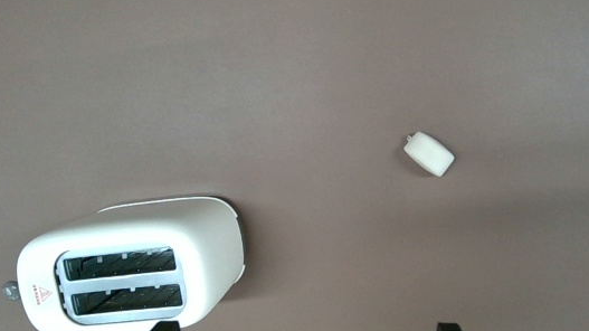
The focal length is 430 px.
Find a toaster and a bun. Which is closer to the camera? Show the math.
Toaster: at (131, 275), depth ≈ 47.3 cm
Bun: at (429, 153), depth ≈ 56.0 cm
Comparison: 47.3 < 56.0
Closer: toaster
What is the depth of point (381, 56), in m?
0.576
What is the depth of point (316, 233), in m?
0.607
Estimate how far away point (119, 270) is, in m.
0.485
